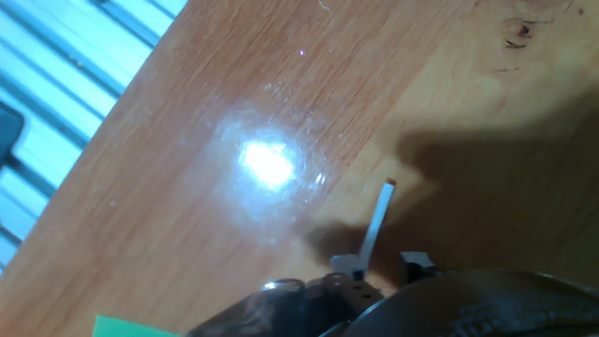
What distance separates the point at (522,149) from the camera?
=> The depth is 29.6 cm.
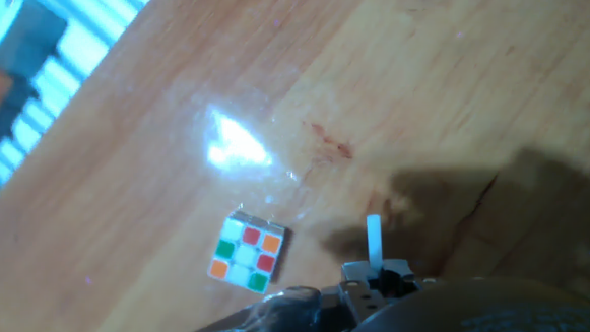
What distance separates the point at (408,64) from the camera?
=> The depth is 46.2 cm.
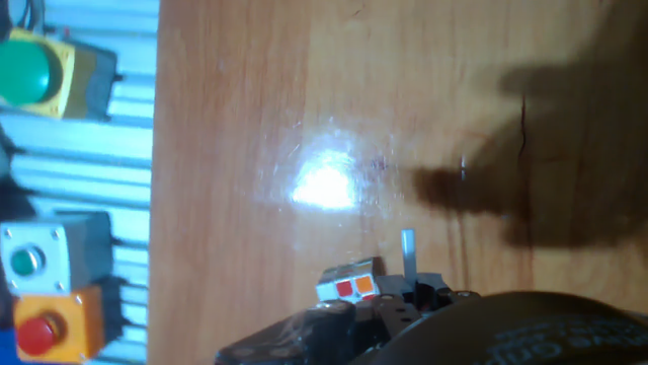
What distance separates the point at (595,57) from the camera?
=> The depth is 43.5 cm.
